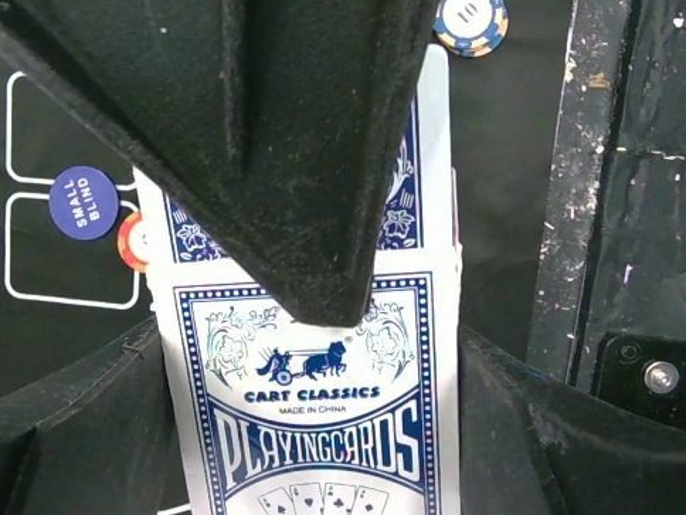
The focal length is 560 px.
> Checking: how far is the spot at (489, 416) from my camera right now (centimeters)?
8.3 centimeters
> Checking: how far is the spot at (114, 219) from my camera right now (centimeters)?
35.3 centimeters
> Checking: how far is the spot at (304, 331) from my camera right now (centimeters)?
11.9 centimeters
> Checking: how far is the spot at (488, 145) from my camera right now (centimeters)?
34.2 centimeters
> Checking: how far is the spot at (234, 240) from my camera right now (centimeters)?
8.9 centimeters
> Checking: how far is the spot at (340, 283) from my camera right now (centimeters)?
9.5 centimeters
